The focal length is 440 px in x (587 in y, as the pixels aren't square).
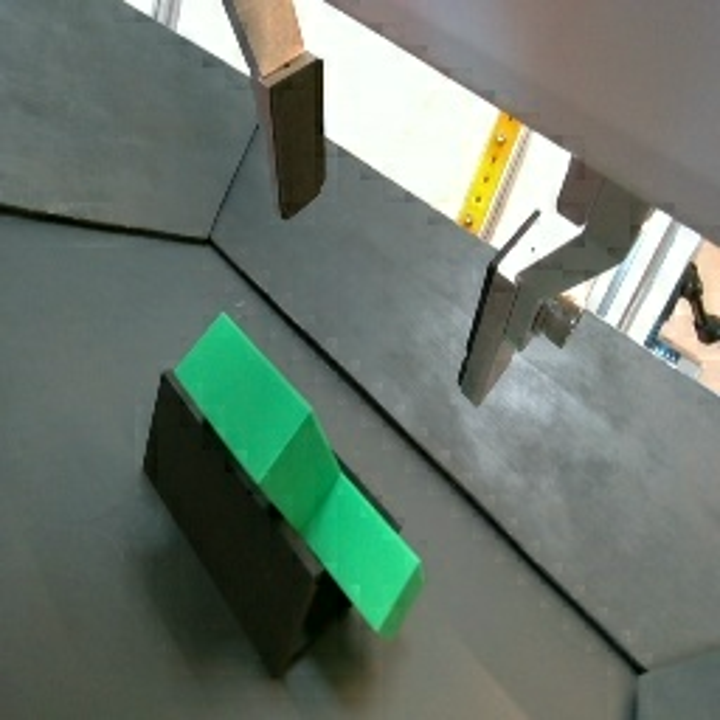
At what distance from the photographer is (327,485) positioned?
21.2 cm

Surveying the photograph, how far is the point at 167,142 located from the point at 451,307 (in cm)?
36.2

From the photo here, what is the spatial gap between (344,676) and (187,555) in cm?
9.0

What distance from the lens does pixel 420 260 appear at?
0.494 metres

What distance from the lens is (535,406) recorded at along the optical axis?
40.6 centimetres

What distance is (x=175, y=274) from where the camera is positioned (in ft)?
1.499

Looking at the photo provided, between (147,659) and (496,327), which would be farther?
(147,659)

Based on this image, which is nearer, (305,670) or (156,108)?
(305,670)

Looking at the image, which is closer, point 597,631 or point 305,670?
point 305,670

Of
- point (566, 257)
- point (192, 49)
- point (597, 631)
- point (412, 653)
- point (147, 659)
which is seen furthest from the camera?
point (192, 49)

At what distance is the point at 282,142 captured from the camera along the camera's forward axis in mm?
144

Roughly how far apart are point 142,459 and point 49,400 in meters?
0.061

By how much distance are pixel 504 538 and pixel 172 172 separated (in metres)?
0.468

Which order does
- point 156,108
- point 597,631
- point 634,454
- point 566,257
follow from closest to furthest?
point 566,257 → point 597,631 → point 634,454 → point 156,108

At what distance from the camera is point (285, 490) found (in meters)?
0.184

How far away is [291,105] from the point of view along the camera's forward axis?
140 mm

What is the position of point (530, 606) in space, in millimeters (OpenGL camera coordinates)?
(130, -132, -317)

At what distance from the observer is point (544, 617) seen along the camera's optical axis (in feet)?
1.031

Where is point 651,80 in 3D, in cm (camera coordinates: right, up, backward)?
(3.7, 2.6, -5.4)

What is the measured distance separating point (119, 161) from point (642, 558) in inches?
22.31

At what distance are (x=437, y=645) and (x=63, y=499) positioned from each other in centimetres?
20.7

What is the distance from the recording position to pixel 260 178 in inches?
23.32

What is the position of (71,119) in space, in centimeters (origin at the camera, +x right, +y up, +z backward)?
(-27.8, 18.2, -43.3)
